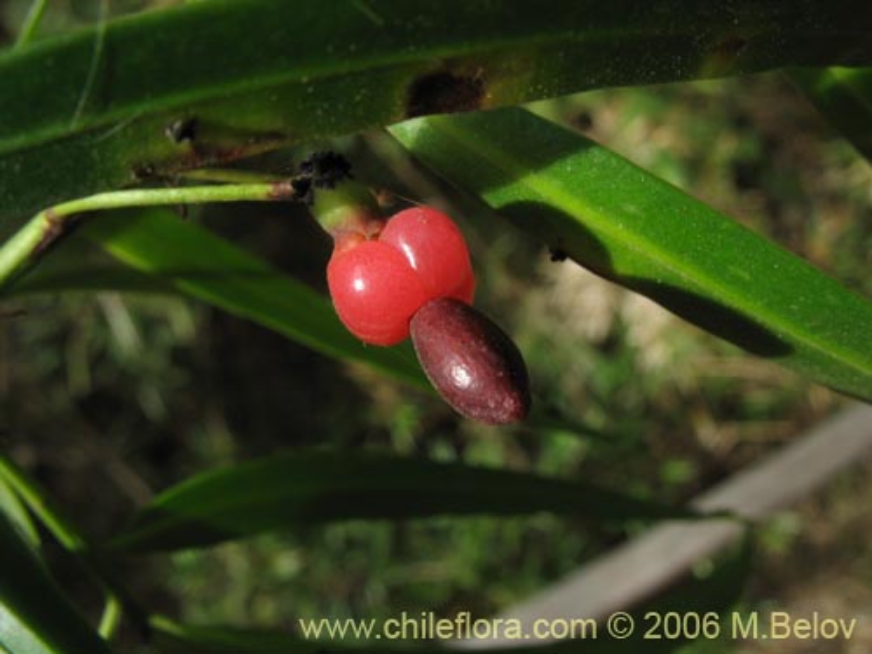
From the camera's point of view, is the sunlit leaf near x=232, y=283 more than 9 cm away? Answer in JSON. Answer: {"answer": true}
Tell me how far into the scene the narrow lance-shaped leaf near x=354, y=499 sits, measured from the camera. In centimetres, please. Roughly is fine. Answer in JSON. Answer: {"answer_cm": 15}
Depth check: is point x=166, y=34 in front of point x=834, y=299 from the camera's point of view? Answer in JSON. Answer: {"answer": true}
